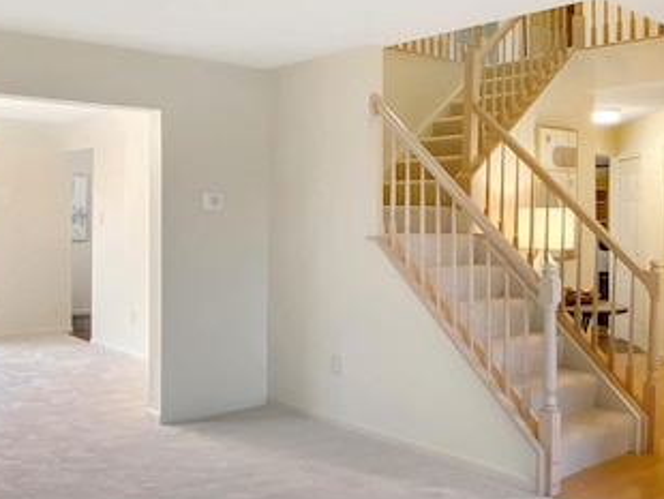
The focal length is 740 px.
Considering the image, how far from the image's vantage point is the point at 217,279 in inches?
205

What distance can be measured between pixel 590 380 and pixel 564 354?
348mm

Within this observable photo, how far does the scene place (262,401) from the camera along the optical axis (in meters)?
5.48

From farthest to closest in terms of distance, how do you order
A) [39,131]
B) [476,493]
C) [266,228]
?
[39,131], [266,228], [476,493]

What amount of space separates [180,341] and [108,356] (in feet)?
9.05

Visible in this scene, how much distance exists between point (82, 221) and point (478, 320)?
7.45 meters

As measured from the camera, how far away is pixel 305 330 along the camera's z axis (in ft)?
17.1

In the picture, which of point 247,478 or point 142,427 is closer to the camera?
point 247,478

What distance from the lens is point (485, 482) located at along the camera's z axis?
12.8 ft

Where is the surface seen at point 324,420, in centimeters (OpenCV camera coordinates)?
(-6, 118, 505)

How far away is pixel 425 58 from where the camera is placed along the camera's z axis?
6559 mm

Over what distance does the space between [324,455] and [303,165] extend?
6.55 ft

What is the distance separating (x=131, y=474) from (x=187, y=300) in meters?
1.37

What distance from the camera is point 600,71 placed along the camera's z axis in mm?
6384

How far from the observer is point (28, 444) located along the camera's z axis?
177 inches

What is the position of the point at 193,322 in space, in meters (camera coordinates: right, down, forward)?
(-0.96, 0.51, 5.07)

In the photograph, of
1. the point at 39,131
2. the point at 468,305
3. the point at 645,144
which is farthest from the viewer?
the point at 39,131

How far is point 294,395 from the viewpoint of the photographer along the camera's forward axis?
5329mm

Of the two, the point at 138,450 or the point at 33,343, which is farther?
the point at 33,343

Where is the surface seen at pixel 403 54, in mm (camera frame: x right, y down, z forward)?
(615, -1683, 6381)

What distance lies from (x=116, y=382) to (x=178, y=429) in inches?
64.4

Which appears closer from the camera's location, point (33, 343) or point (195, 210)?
point (195, 210)

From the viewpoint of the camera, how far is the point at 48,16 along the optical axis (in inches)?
153
